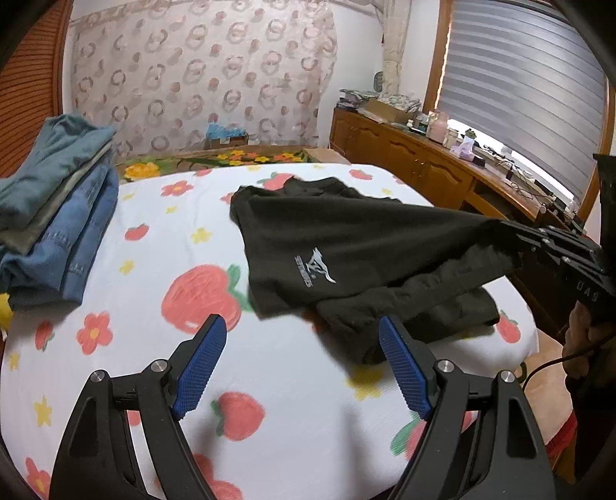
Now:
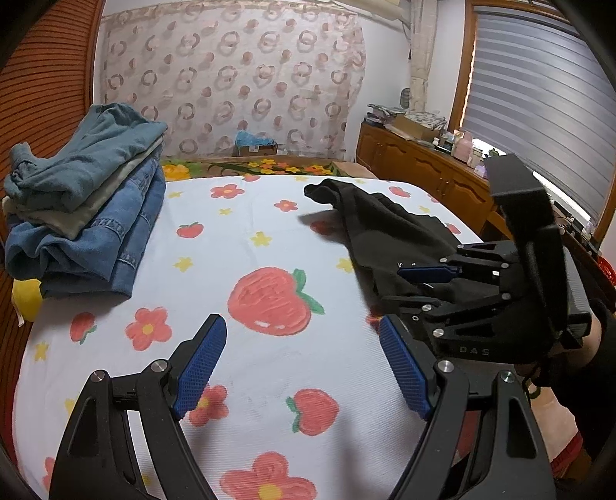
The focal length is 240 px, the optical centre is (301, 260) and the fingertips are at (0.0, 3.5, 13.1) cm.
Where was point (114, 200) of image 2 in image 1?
[61, 213]
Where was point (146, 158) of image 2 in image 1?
[93, 166]
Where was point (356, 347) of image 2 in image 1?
[298, 343]
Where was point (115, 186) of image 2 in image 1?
[61, 199]
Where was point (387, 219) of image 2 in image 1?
[336, 205]
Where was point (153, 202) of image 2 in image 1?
[103, 208]
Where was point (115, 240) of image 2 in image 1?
[60, 251]
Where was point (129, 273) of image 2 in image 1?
[78, 281]
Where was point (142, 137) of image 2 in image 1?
[89, 145]
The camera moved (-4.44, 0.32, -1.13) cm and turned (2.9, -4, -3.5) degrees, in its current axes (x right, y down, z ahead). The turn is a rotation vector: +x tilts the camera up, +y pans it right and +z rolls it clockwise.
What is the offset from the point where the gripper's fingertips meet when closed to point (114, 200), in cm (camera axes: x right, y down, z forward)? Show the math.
Match in image 1: (61, 213)
Lens distortion: too large to triangulate
Depth by eye ≈ 16.3 cm
Right of the camera ≈ -16.9 cm
Down from the camera ≈ -5.4 cm
Offset = (right, down, depth) − fingertips = (-16.9, -5.4, 16.3) − (0.0, 3.5, 13.1) = (-16.9, -8.9, 3.2) cm
Is that point where the fingertips would close? no
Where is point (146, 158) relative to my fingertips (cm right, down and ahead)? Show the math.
Match in image 1: (93, 166)
Lens distortion: too large to triangulate
Depth by eye ≈ 22.2 cm
Right of the camera ≈ -18.4 cm
Down from the camera ≈ -12.2 cm
Offset = (right, down, depth) − fingertips = (-18.4, -12.2, 22.2) − (0.0, 3.5, 13.1) = (-18.4, -15.7, 9.1) cm
Is that point where the fingertips would close? no
